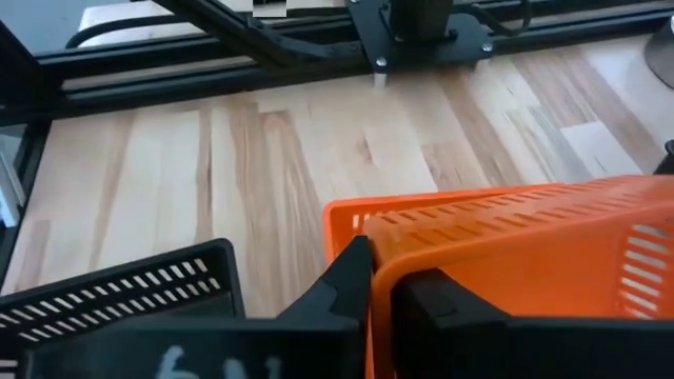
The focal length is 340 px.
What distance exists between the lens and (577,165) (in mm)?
294

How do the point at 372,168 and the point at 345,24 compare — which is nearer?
the point at 372,168

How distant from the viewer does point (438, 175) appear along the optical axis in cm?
29.0

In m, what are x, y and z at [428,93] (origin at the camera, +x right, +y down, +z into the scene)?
(0.094, -0.099, 0.343)

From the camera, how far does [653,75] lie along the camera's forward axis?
1.162ft

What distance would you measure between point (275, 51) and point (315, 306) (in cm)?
28.7

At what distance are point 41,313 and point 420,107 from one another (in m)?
0.327

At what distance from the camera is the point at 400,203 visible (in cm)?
20.4

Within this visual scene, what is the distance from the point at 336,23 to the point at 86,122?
0.273 meters

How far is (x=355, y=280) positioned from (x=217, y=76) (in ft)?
1.046

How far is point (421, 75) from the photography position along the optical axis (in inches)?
14.03

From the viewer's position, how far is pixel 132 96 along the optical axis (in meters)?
0.329

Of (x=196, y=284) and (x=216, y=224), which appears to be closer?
(x=196, y=284)

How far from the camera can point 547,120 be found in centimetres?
32.3

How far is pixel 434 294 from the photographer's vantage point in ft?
0.218

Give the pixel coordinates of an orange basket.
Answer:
(506,253)

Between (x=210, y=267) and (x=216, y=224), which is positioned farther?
(x=216, y=224)

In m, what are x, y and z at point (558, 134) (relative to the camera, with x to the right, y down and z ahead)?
(0.208, -0.053, 0.314)
